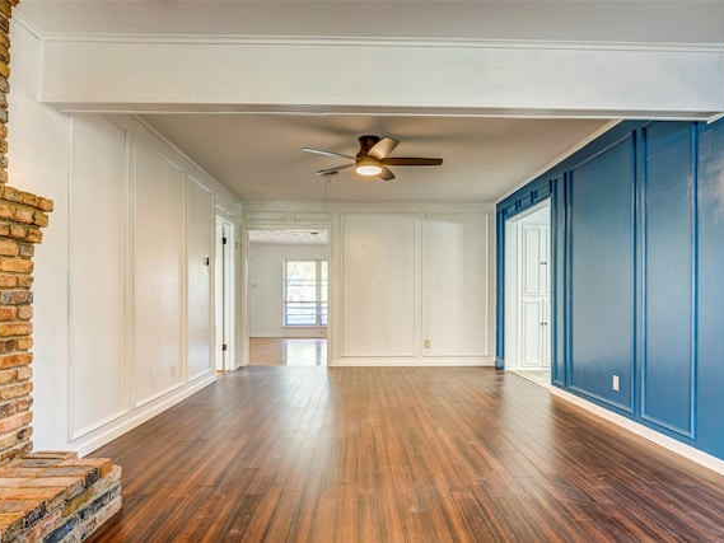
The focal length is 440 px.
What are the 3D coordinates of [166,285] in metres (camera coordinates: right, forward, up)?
(-1.81, 4.09, -0.13)

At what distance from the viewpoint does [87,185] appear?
2930 mm

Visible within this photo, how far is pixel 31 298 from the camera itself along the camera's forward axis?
2306mm

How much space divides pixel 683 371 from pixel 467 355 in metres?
3.97

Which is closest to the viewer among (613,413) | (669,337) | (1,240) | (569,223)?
(1,240)

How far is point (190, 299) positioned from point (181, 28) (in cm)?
292

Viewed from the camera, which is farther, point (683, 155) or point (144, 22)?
point (683, 155)

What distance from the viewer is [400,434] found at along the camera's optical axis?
332 centimetres

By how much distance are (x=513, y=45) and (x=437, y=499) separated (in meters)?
2.52

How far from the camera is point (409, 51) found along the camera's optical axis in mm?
2497

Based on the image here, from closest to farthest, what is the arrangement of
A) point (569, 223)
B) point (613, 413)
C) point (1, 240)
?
point (1, 240)
point (613, 413)
point (569, 223)

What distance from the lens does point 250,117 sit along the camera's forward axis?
339 cm

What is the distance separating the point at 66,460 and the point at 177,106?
192 cm

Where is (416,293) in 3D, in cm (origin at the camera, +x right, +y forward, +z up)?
(84, 672, -33)

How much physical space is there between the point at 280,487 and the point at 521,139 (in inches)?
132

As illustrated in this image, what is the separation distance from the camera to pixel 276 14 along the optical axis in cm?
225

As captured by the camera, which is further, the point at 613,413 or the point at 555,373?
the point at 555,373

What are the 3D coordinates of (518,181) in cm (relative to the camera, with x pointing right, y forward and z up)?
(196, 543, 113)

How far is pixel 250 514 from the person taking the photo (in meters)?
2.12

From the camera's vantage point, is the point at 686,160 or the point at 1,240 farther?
the point at 686,160

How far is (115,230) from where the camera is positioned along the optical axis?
3.25 metres

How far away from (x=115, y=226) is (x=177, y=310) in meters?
1.30

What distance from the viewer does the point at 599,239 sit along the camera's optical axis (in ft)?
12.5
